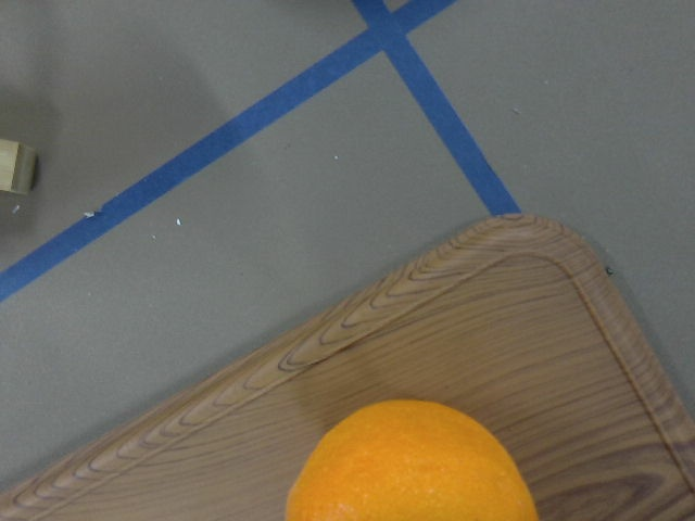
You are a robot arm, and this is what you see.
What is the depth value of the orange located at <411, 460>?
13.6 cm
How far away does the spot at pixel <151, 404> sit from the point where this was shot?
19.7 cm
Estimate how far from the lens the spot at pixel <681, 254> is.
18.4 cm
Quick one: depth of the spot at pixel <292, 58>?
19.4 cm
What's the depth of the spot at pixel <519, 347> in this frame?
17.4 cm
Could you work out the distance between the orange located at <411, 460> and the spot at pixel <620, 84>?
15.4 cm
